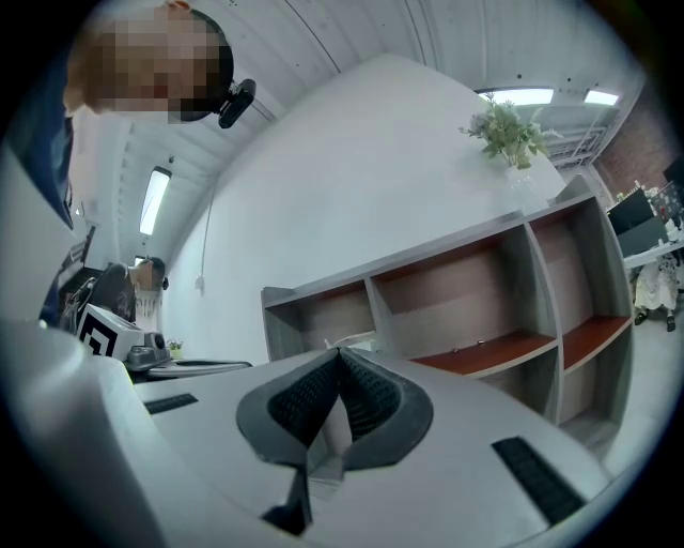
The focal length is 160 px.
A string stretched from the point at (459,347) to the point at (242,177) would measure 155.5 cm.
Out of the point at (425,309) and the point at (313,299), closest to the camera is the point at (425,309).
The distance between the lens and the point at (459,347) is 31.2 cm.
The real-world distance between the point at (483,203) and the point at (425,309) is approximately 32.1 cm.
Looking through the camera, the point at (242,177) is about 103.1 cm away.
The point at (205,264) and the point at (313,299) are 117.4 cm apart.
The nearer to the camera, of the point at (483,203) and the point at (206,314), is the point at (483,203).
